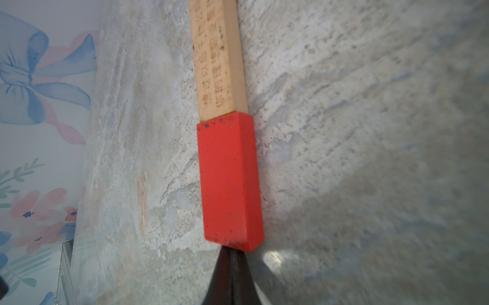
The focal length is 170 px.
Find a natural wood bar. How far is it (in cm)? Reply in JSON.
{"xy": [218, 60], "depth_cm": 8.8}
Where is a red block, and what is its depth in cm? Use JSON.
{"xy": [229, 182], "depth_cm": 8.2}
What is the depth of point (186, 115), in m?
0.13
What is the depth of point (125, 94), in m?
0.19
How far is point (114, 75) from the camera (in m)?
0.21
